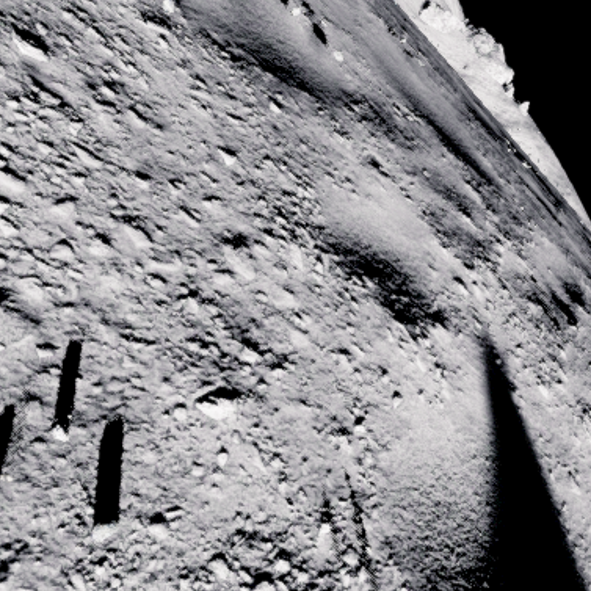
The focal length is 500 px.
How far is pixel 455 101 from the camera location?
475cm

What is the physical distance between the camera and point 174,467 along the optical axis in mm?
1063

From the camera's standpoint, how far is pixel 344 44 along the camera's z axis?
3.02 metres

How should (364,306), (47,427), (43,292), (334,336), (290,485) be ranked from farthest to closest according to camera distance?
(364,306) > (334,336) > (290,485) > (43,292) > (47,427)

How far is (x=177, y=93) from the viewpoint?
1701 mm

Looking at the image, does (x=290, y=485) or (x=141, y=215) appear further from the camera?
(x=141, y=215)

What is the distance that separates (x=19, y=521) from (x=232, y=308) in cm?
71

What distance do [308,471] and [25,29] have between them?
4.68ft

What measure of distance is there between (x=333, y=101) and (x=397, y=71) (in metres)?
1.34

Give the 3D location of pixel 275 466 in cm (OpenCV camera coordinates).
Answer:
(-5, 42, 123)

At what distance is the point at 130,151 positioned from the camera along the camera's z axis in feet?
4.67

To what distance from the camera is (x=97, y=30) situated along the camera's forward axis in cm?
159

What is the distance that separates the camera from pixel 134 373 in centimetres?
111

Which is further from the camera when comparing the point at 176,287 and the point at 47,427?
the point at 176,287

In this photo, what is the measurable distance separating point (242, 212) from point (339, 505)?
36.1 inches

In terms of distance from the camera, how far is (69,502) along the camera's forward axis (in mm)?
906

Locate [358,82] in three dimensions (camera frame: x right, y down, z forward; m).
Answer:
(0.36, -1.23, 2.87)

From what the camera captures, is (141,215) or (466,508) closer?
(141,215)

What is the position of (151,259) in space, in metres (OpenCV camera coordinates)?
(-0.37, -0.09, 1.29)

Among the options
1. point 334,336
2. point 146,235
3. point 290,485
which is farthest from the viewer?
point 334,336

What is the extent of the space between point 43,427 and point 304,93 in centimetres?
192

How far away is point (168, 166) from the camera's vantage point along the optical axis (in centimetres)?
150

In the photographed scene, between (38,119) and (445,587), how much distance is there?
65.5 inches
